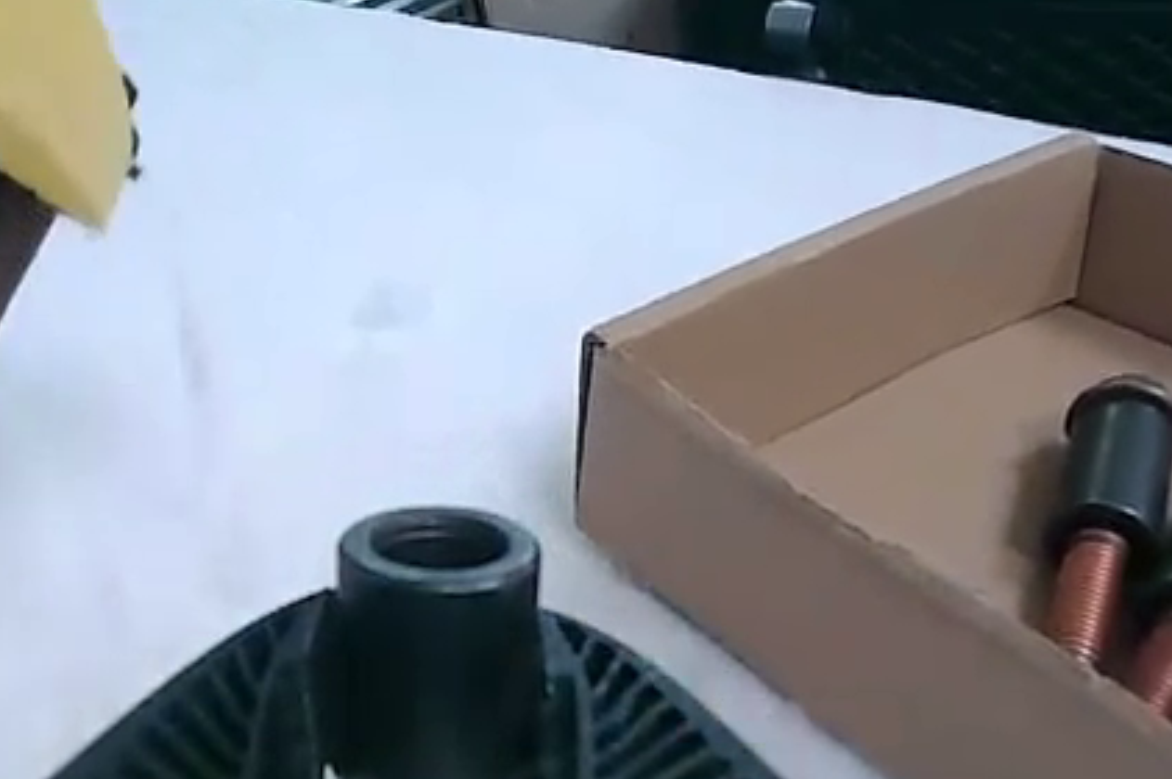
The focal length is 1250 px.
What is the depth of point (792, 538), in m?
0.204
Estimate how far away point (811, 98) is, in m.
0.443
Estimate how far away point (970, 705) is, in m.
0.187
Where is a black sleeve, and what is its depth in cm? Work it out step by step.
Location: (435, 724)
Opposite edges: (315, 716), (544, 716)
Apparent size = 544 − 315 = 229 px
Physical size ≈ 2.2 cm
Depth = focal length × physical size ÷ apparent size = 1250 × 2.2 ÷ 229 = 12.0 cm
